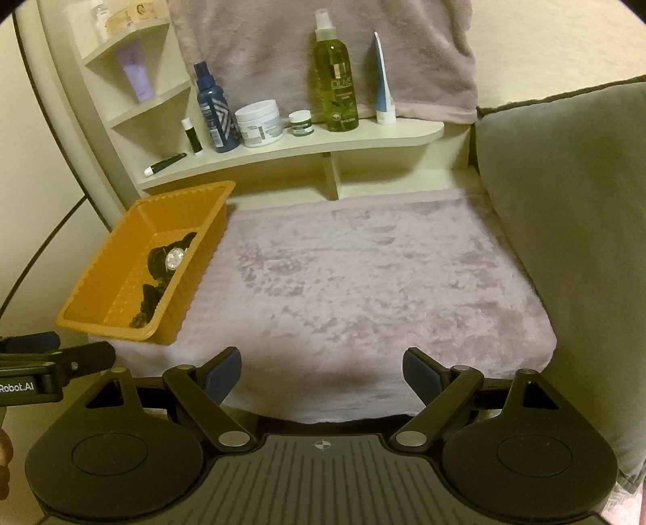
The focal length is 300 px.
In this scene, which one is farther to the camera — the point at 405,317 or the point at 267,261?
the point at 267,261

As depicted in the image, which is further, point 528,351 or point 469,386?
point 528,351

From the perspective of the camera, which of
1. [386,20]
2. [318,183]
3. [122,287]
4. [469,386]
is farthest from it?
[318,183]

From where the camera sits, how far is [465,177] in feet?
1.49

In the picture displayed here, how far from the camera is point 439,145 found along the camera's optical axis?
44.9 cm

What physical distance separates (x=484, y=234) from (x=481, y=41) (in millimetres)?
322

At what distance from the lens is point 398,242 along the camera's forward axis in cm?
36.6

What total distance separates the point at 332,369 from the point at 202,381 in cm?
19.8

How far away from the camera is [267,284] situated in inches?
14.10

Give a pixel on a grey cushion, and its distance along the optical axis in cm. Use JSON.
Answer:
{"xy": [573, 242], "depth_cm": 21.3}

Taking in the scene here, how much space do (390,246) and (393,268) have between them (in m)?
0.04

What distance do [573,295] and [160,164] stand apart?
2.047 feet

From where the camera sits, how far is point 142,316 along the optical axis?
35.3 centimetres

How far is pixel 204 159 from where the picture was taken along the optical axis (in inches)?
17.44

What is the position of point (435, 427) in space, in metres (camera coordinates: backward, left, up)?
(-0.059, -0.026, -0.034)

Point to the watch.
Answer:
[176,257]

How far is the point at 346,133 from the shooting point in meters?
0.40

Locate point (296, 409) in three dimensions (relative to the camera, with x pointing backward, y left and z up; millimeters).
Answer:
(-269, 23, -127)

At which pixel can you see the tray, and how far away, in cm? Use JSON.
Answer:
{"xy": [101, 283], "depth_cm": 37.6}

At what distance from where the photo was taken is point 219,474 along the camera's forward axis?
4.5cm
